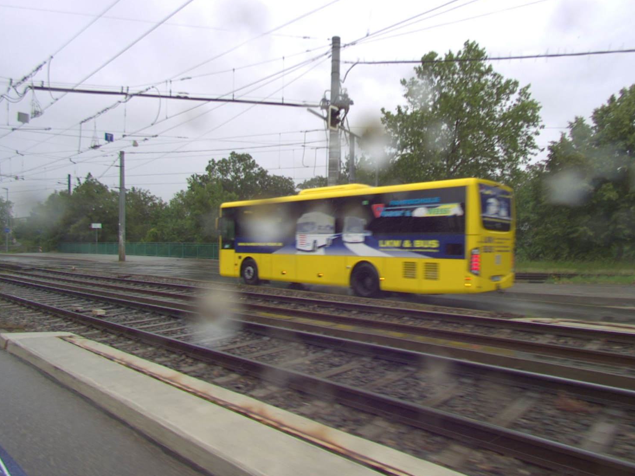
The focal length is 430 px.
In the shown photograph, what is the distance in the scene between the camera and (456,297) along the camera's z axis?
396 inches

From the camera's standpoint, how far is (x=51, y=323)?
29.0 feet

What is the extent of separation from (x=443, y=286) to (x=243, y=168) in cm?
6012

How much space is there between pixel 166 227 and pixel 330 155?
4409 centimetres

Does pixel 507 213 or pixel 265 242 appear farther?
pixel 265 242

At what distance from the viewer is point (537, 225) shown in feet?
30.9

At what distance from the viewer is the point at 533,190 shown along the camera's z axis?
30.6ft

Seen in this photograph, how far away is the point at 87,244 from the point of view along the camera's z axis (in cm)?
6268

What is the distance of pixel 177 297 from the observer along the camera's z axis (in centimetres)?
1211

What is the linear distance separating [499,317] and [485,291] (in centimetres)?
121

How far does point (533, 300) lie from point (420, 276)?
266 centimetres

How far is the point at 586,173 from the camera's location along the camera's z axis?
2688 centimetres

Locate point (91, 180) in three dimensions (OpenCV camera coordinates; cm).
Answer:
(-3218, -799, 6335)

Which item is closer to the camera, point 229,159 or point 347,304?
point 347,304

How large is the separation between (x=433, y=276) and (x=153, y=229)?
5464cm

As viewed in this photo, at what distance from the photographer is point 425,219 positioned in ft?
34.8

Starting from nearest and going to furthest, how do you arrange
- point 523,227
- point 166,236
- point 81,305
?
point 523,227 < point 81,305 < point 166,236

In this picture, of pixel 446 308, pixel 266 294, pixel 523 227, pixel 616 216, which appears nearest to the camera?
pixel 523 227

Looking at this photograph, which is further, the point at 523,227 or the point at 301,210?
the point at 301,210

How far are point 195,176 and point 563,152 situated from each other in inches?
1962

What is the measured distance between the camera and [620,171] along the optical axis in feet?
100

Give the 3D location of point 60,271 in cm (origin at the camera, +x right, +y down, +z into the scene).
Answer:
(-1536, 194, 2666)

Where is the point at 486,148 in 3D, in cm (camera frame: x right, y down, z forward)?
(1064, -545, 2676)
